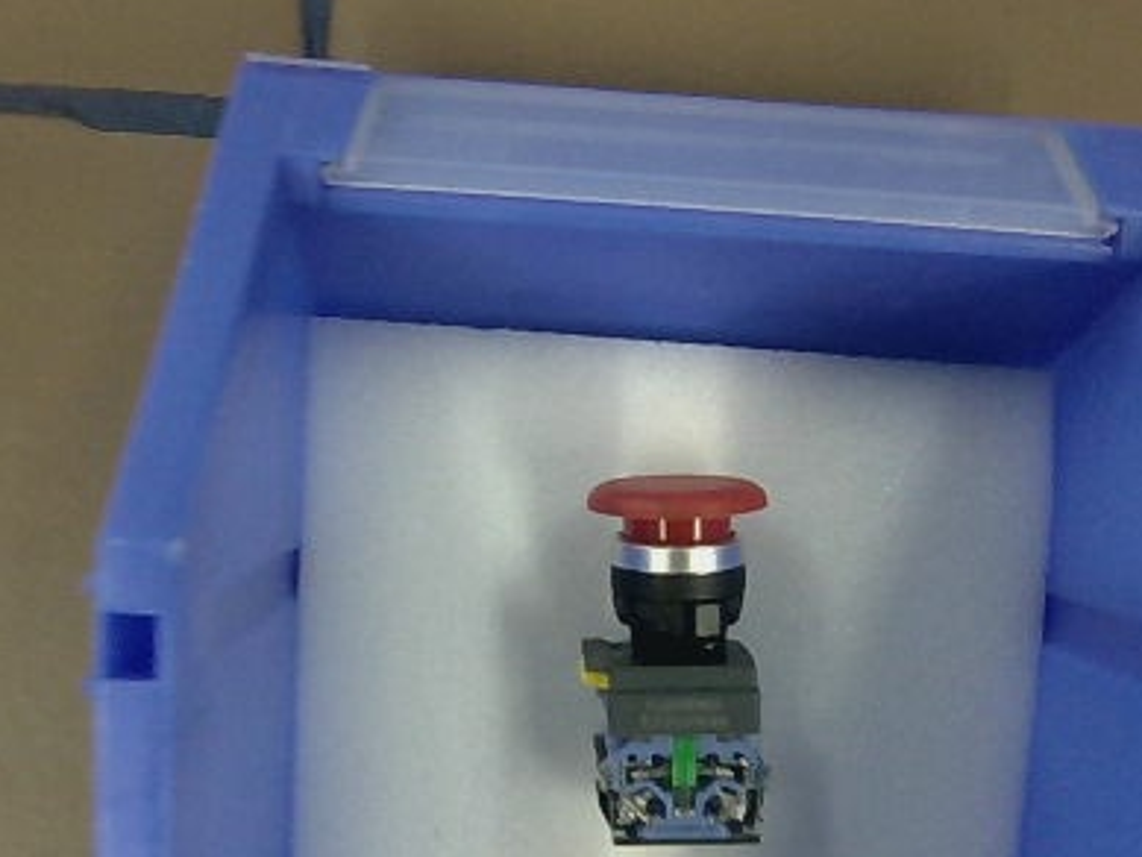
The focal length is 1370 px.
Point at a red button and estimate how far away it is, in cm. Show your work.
Position in the image: (659, 509)
Opposite edges: (591, 510), (758, 510)
Apparent size = 758 - 591 = 167 px
Actual size ≈ 3.5 cm
Depth = focal length * actual size / apparent size = 1370 * 3.5 / 167 = 28.7 cm
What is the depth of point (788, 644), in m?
0.32
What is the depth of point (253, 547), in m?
0.26
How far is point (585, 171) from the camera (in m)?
0.27
